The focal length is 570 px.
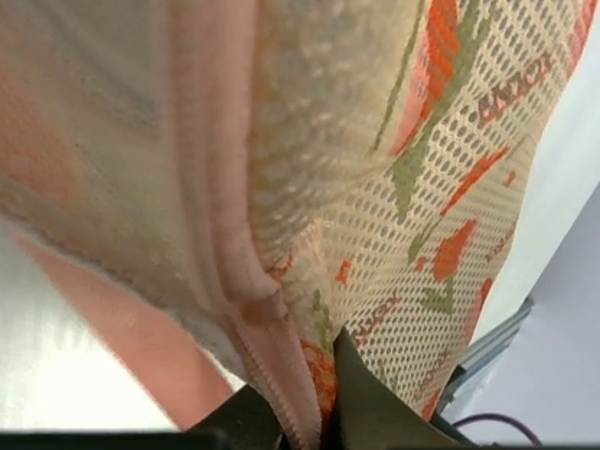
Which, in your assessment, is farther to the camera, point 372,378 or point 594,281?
point 594,281

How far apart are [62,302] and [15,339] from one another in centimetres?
1.3

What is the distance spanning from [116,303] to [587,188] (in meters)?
0.536

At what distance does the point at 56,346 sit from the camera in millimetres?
141

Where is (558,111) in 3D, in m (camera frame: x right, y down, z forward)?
(0.158, -0.069, 0.342)

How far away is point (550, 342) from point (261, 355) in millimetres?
713

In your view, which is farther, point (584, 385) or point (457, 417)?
point (457, 417)

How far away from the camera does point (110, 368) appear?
161 millimetres

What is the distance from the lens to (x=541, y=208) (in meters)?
0.454

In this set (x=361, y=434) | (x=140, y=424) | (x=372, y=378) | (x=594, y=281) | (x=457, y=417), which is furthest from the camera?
(x=457, y=417)

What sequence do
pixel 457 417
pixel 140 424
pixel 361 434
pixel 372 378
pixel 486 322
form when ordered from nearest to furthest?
pixel 361 434 < pixel 372 378 < pixel 140 424 < pixel 486 322 < pixel 457 417

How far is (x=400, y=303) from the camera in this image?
0.162 meters

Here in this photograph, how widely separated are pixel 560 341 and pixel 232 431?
718mm

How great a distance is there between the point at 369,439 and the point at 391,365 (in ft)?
0.329

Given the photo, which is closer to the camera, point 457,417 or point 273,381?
point 273,381

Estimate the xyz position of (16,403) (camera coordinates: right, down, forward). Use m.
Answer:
(-0.071, 0.045, 0.141)

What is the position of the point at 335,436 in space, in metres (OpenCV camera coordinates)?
(0.005, 0.030, 0.079)

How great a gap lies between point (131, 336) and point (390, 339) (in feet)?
0.242

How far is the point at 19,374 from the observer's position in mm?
136

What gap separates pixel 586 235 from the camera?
658 millimetres

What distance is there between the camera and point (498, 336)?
651 mm

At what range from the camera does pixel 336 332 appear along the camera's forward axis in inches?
4.95

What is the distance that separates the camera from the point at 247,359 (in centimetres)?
8.9
